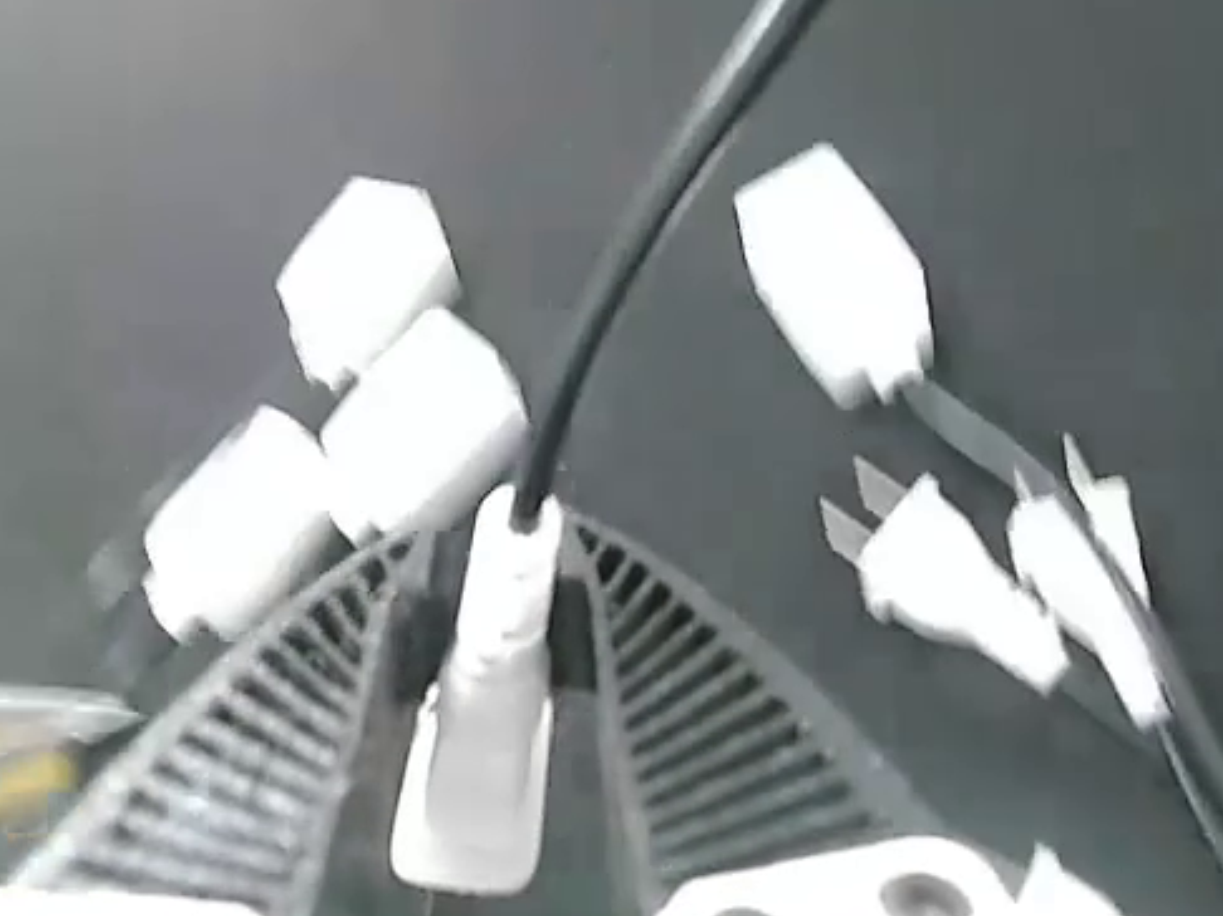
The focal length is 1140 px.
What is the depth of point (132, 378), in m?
0.365
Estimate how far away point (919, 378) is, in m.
0.261
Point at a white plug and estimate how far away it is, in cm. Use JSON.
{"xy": [476, 756], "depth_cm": 12.0}
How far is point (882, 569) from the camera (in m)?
0.242
